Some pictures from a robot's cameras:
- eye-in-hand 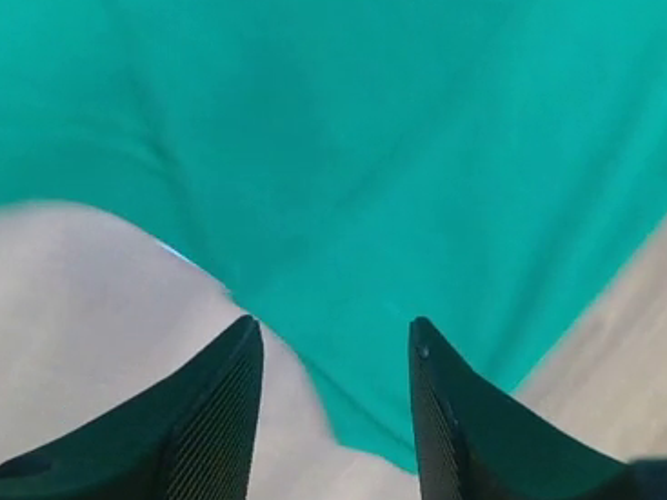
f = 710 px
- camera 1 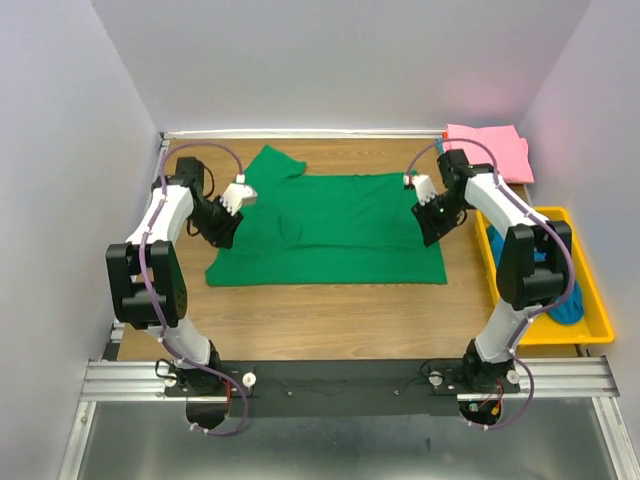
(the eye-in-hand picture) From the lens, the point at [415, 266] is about twenty-four centimetres away.
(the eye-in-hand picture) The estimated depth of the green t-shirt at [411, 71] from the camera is twenty-one centimetres.
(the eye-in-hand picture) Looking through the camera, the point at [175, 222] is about twenty-two centimetres away.
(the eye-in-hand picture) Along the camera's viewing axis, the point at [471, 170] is twenty-two centimetres out.
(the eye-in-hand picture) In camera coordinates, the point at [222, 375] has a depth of eleven centimetres.
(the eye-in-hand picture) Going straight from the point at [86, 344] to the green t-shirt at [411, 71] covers fourteen centimetres.
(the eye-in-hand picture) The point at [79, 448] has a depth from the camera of eight centimetres.
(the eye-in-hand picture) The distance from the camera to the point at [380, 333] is twenty-four centimetres.
